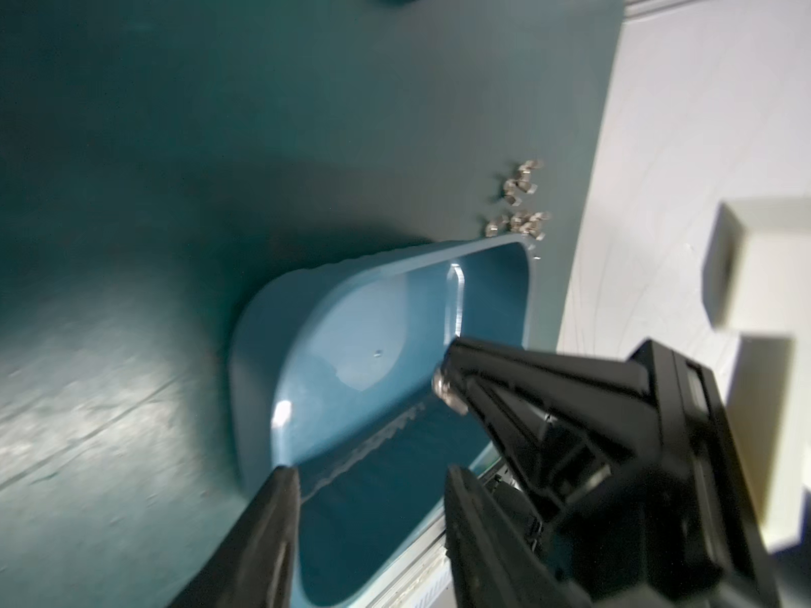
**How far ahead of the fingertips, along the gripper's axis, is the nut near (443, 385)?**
Still 78mm.

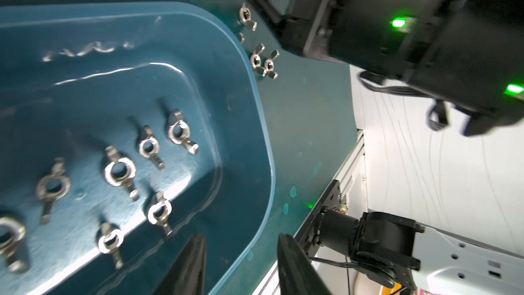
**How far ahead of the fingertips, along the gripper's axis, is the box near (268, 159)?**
Still 76mm.

